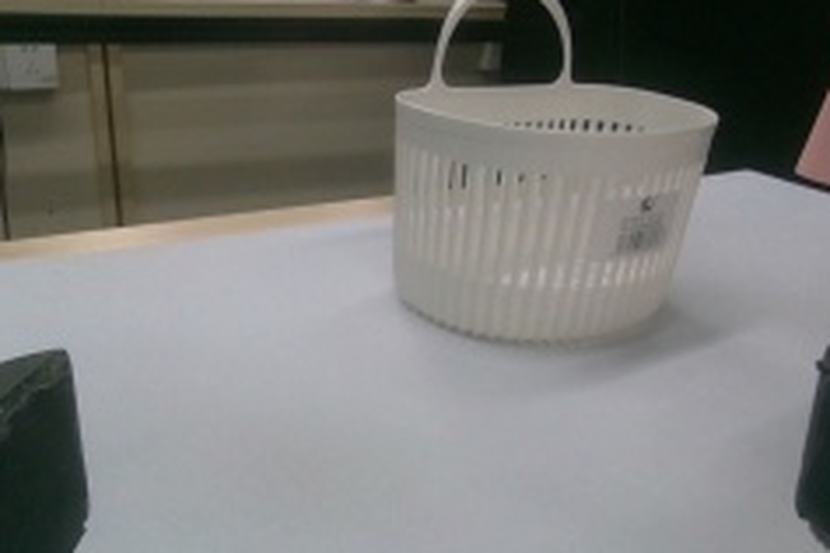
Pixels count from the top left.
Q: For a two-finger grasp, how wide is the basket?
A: 140 mm
